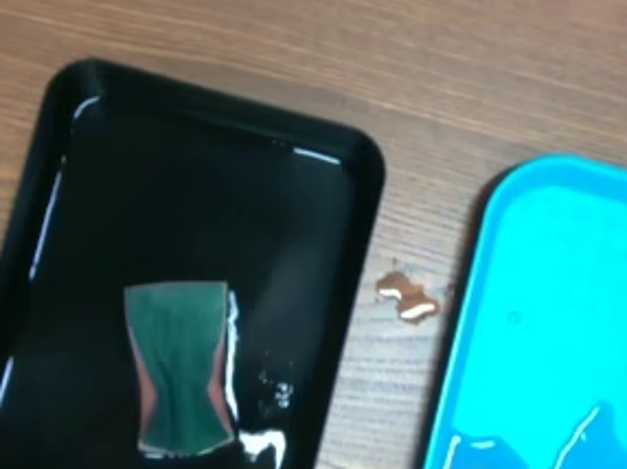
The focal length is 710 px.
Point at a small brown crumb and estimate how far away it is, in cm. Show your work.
Pixel: (404, 299)
Opposite edges: (384, 276), (429, 317)
Apparent size = √((429 − 384)² + (317 − 276)²) = 61 px
True size ≈ 3.6 cm
Depth = focal length × true size ÷ apparent size = 710 × 3.6 ÷ 61 = 41.9 cm
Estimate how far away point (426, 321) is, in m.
0.423
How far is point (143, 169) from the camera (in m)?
0.415
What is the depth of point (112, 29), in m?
0.423
